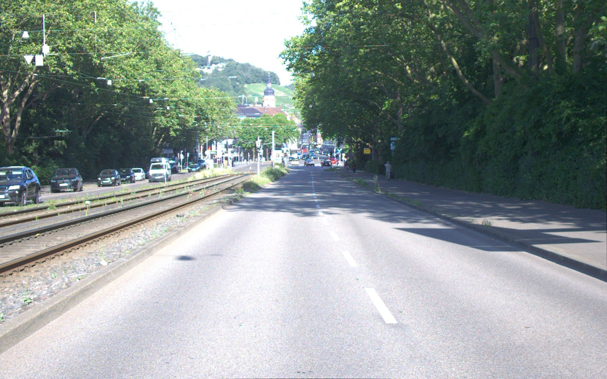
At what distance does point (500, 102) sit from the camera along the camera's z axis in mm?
46114

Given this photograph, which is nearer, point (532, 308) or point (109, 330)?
point (109, 330)

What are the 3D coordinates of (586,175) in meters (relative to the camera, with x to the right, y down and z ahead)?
(9.00, -0.33, 34.18)

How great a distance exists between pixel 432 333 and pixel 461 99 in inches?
1720

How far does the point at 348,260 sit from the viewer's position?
56.6 ft

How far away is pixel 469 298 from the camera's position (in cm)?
1262

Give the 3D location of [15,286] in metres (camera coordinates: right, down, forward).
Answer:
(-3.33, 1.16, 12.62)

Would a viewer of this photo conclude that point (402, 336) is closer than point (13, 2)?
Yes

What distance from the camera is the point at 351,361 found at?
8.44 metres

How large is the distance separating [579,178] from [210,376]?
93.7ft

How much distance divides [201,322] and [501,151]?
37295mm

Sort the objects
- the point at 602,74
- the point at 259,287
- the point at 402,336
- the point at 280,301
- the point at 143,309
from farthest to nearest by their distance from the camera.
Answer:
1. the point at 602,74
2. the point at 259,287
3. the point at 280,301
4. the point at 143,309
5. the point at 402,336

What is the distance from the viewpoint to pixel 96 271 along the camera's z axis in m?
14.1

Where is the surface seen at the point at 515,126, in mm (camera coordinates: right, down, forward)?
(8605, -2359, 43475)

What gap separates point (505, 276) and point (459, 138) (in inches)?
1826

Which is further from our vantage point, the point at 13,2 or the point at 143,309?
the point at 13,2

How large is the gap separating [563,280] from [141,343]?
7265 mm

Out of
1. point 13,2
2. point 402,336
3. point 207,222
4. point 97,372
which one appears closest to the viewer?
point 97,372

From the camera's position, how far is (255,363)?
27.3 ft

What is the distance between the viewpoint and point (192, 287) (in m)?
13.4

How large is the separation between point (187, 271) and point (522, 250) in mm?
7094

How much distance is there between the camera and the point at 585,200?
3413 cm

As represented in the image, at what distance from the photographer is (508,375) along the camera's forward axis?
7922 millimetres
